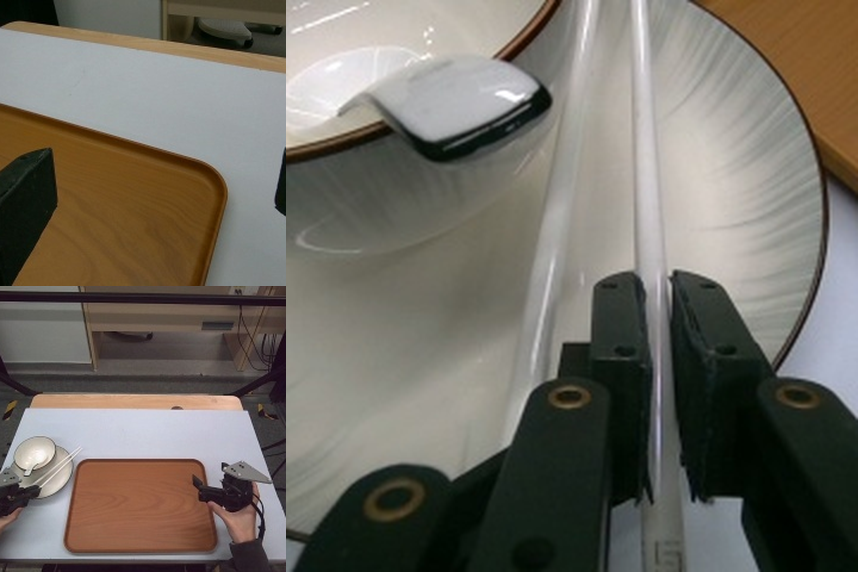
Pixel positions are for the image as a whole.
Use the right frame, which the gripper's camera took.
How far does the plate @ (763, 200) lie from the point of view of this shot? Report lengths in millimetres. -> Looks like 137 mm.
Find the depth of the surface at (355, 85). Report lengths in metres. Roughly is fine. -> Depth: 0.15 m.
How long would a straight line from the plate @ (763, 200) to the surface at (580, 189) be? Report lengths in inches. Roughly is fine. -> The distance is about 2 in.
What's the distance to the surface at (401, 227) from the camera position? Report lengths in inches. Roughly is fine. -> It's roughly 4 in from the lens.
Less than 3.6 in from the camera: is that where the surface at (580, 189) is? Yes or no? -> no
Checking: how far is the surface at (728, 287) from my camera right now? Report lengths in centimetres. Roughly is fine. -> That's 13 cm.
